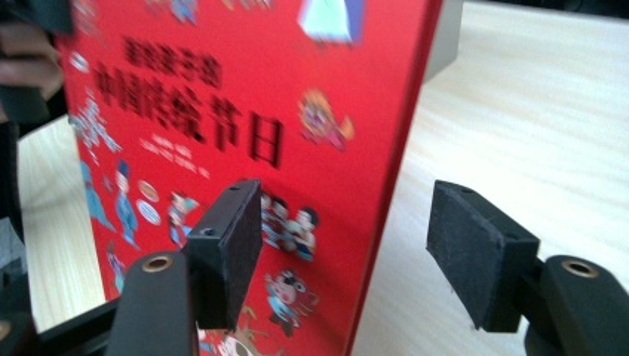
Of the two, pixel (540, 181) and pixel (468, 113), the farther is pixel (468, 113).
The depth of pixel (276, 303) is 126 millimeters.
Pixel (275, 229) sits 116 millimeters from the camera.
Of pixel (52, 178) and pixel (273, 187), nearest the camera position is pixel (273, 187).
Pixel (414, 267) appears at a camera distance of 208 millimeters.
